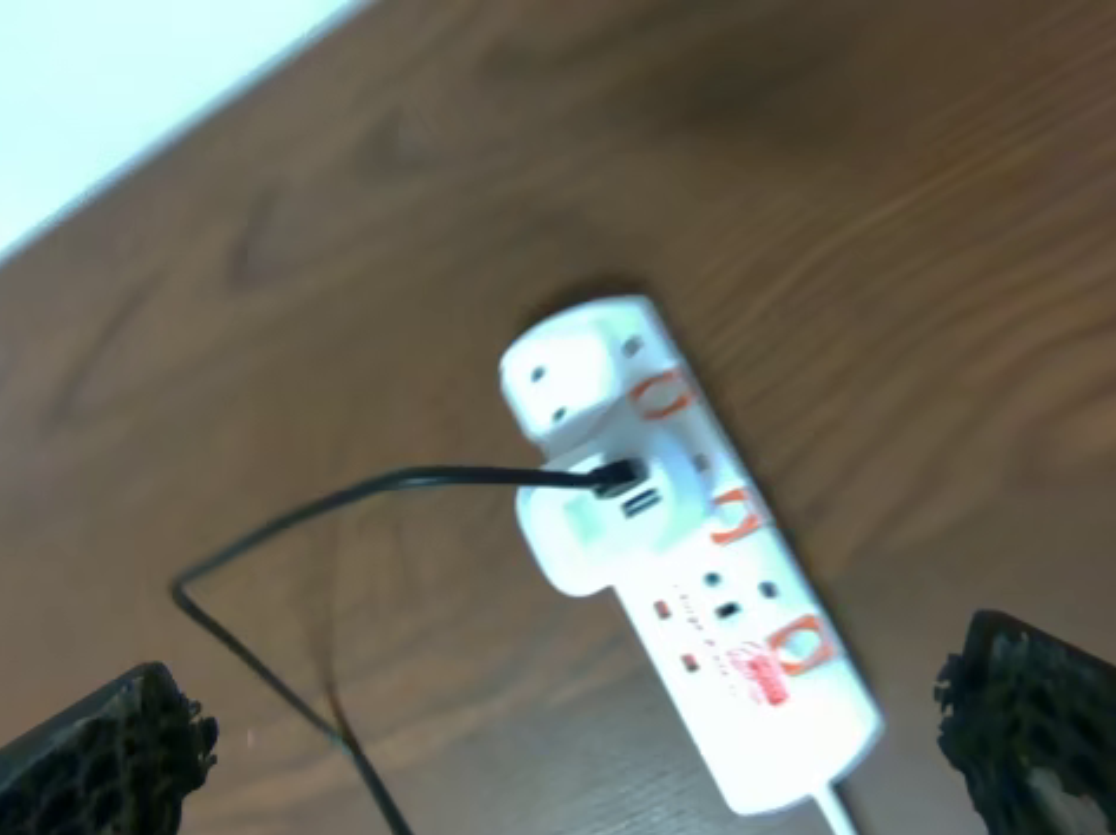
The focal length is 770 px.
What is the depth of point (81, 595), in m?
0.40
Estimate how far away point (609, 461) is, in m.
0.28
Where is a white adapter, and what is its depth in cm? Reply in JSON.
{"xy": [673, 541], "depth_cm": 27.6}
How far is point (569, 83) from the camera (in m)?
0.36
